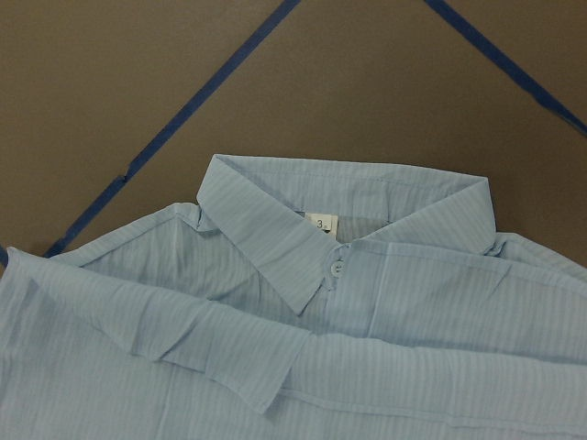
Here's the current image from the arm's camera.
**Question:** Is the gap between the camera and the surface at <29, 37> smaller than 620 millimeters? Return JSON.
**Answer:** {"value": true}

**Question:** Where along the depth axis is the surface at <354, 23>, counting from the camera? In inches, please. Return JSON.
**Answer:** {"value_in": 13}

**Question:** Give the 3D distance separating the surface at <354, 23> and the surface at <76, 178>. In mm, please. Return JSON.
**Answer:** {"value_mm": 256}

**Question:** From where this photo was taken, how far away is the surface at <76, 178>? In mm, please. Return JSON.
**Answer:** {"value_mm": 353}

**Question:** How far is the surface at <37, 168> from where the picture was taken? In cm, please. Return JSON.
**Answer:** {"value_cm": 36}

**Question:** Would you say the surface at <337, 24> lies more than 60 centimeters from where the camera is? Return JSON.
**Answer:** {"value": false}

